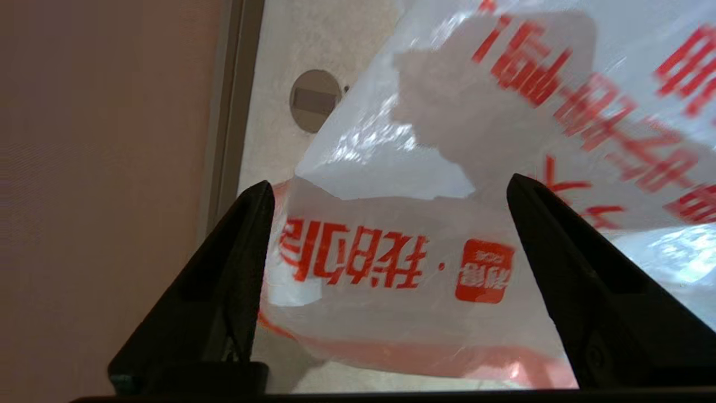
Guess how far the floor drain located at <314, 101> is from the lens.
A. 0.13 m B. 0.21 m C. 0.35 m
C
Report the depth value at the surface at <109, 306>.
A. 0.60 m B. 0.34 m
B
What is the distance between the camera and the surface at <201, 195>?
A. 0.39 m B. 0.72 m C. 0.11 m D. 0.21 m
A
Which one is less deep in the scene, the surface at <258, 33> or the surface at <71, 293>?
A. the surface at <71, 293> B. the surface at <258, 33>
A
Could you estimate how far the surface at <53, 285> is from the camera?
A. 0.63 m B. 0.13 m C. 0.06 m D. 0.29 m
D
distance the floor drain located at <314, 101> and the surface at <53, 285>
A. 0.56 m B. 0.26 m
B
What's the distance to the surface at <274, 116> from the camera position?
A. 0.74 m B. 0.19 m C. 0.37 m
C
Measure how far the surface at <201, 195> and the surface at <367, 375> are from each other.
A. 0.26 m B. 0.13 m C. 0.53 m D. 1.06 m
A
